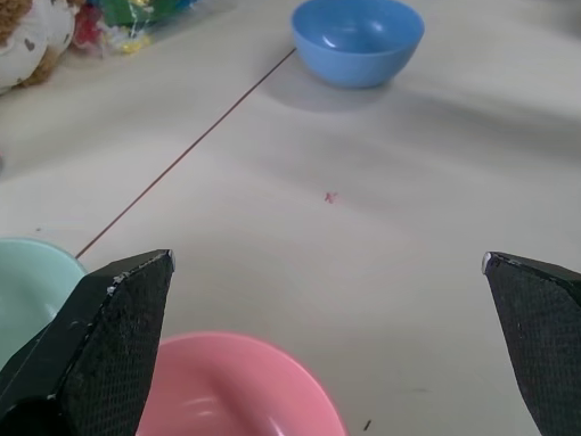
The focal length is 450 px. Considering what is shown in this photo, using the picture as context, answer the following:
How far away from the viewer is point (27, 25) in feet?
1.205

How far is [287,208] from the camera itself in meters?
0.335

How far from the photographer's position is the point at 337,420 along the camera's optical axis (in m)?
0.191

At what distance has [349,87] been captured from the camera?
431 millimetres

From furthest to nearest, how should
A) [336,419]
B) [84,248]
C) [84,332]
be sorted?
[84,248] > [336,419] > [84,332]

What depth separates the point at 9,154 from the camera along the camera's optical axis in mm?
363

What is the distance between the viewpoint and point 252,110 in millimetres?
411

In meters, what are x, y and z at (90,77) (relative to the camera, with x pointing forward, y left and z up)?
(0.431, 0.192, 0.135)

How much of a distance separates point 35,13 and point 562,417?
441mm

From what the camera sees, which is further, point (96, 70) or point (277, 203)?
point (96, 70)

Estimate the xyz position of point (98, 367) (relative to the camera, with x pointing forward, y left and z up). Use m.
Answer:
(0.064, 0.028, -0.022)

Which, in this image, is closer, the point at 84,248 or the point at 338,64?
the point at 84,248

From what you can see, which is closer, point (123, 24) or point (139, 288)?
point (139, 288)

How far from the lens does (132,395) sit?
0.247ft

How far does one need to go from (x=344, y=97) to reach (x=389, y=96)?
4.3cm

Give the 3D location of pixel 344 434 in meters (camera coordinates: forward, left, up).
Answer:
(0.187, -0.023, -0.092)

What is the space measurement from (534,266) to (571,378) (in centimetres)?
2.2

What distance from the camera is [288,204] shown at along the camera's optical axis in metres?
0.338

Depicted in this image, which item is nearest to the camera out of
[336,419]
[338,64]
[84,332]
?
[84,332]

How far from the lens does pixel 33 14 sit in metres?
0.369

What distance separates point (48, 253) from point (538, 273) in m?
0.240

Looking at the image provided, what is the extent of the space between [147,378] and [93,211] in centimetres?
27.5

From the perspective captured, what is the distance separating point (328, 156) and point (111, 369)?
32.0 cm
